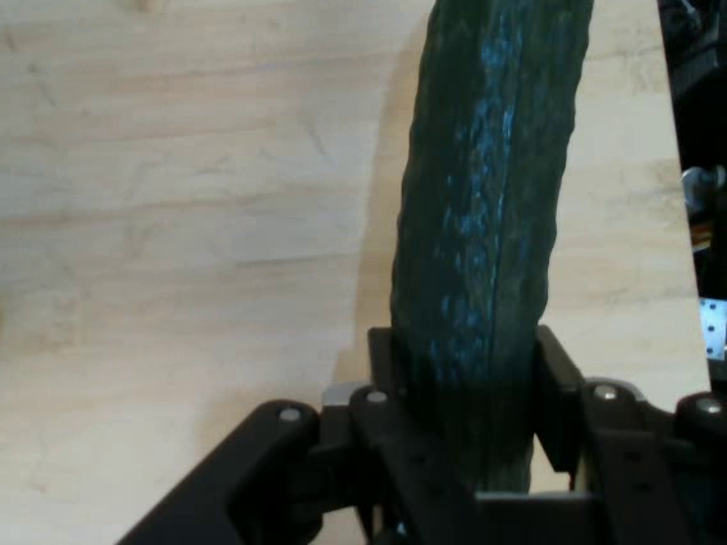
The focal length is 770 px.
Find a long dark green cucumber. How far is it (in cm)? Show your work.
Position in the image: (506, 42)
Edges: (403, 192), (555, 212)
Size in pixels = √((555 − 403)² + (212 − 192)²) = 153 px
Physical size ≈ 3.1 cm
Depth = focal length × physical size ÷ size in pixels = 770 × 3.1 ÷ 153 = 15.6 cm
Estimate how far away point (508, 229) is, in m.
0.15
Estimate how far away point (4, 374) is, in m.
0.27
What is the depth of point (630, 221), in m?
0.26
